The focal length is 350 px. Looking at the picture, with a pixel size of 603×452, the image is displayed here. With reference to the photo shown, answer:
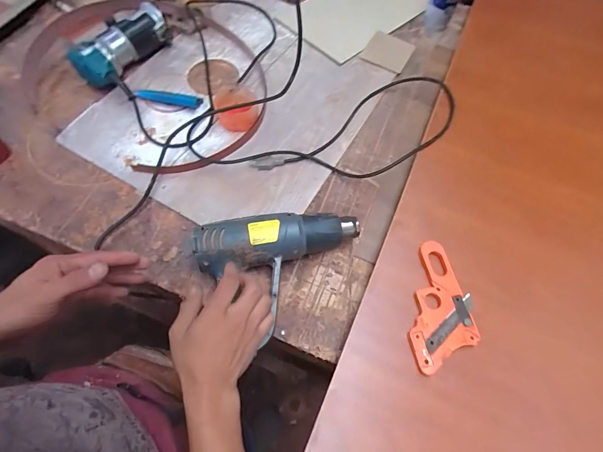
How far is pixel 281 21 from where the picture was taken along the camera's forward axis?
2.710ft

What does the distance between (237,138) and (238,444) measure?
51.5 centimetres

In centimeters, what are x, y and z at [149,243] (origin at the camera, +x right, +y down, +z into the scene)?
(-25.4, 2.9, 58.9)

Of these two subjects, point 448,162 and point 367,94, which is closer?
point 448,162

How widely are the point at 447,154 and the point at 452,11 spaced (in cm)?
46.2

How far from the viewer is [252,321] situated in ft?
1.37

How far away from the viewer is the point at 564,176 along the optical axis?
62.5 cm

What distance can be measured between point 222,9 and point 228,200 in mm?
555

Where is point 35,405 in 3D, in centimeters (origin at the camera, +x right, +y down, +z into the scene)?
(-22.5, 15.2, 29.9)

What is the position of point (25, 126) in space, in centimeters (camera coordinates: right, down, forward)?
(-54.8, -19.7, 70.2)

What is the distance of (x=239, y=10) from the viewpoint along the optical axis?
0.87 metres

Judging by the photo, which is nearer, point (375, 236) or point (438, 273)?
point (438, 273)

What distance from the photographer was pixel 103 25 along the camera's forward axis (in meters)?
0.79

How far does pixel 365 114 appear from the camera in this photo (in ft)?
2.37

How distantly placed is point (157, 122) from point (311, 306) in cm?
46.3

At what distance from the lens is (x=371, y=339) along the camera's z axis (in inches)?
18.97

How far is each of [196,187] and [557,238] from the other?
637 mm

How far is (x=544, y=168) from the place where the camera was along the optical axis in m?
0.63

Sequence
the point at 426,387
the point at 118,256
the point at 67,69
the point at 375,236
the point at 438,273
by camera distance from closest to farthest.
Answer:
the point at 118,256
the point at 426,387
the point at 438,273
the point at 375,236
the point at 67,69

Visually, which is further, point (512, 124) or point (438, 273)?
point (512, 124)

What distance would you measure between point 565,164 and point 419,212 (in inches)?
11.55

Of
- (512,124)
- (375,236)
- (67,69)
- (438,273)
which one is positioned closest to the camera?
(438,273)

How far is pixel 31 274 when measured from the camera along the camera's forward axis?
360 mm
